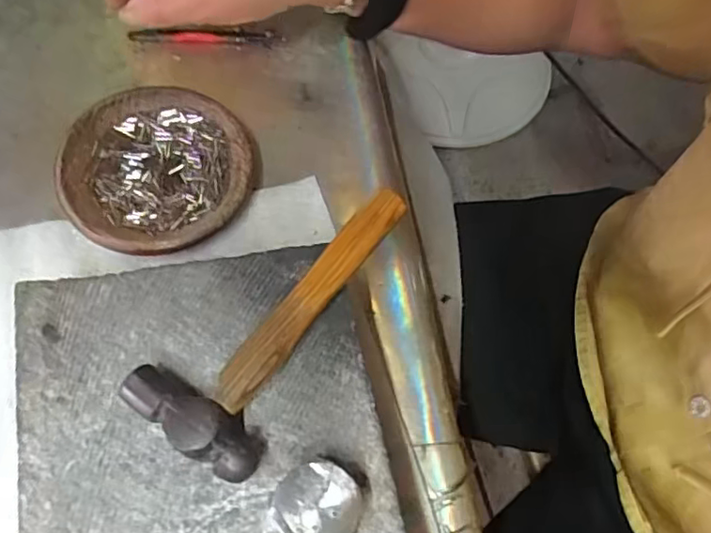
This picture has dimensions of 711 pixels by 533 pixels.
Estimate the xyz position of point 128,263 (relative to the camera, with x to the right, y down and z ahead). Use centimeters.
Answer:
(-13.0, -0.2, 34.3)

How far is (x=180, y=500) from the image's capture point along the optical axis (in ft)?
0.818

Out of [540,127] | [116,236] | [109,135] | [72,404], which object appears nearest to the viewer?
[72,404]

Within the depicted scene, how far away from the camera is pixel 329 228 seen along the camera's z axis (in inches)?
14.32

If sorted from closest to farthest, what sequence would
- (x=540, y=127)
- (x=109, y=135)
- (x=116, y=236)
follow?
(x=116, y=236)
(x=109, y=135)
(x=540, y=127)

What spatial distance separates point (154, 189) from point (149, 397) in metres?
0.157

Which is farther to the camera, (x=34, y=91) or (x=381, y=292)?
(x=34, y=91)

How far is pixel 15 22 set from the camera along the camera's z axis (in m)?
0.419

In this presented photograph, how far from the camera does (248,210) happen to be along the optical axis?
0.365 meters

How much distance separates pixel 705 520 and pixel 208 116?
0.363 metres

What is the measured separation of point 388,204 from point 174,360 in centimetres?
12.6

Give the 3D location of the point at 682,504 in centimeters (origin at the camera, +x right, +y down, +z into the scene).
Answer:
(17.5, 12.7, 30.8)

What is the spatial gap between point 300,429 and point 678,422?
0.219 meters

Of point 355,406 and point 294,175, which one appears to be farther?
point 294,175

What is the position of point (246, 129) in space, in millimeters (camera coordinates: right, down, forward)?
(-69, -87, 378)

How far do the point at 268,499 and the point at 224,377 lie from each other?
5.5cm

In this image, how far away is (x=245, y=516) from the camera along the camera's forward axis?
248mm

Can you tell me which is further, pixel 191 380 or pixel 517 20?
pixel 517 20

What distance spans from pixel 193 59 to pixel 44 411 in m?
0.259

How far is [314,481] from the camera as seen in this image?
0.236 meters

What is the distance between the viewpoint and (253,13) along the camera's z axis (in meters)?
0.358

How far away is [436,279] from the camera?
42.7 cm

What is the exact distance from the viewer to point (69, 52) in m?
0.416
